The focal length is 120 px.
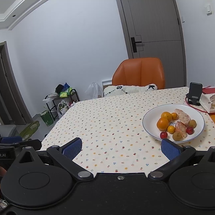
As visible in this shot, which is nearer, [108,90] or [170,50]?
[108,90]

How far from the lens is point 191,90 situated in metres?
0.468

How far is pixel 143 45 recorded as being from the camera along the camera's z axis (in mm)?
1584

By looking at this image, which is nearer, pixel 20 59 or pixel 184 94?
pixel 184 94

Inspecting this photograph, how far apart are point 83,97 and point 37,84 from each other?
42.74 inches

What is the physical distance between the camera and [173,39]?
142.0cm

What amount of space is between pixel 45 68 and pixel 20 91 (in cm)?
91.1

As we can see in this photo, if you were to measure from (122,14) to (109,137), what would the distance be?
5.823 feet

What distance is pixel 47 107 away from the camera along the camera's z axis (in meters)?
2.268

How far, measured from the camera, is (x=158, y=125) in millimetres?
360

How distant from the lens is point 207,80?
0.991m

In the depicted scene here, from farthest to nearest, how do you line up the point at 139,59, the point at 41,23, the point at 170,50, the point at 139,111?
the point at 41,23 → the point at 170,50 → the point at 139,59 → the point at 139,111

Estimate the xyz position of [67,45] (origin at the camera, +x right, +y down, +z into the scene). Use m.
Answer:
(-0.682, -1.016, 1.805)

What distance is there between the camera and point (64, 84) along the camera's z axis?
214.9 centimetres

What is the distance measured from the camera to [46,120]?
2.187 meters

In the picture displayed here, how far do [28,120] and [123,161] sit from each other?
9.727 ft

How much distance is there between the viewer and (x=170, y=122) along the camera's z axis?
388 millimetres

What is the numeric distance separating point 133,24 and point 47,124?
2265mm

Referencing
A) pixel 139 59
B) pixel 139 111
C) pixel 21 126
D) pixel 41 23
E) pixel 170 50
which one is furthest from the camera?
pixel 21 126

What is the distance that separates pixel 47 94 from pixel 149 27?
2215 mm

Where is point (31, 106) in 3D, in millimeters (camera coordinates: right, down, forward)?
(-1841, -19, 2588)

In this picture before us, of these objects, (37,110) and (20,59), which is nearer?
(20,59)

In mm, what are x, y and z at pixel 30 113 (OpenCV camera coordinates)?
(-1863, 148, 2555)
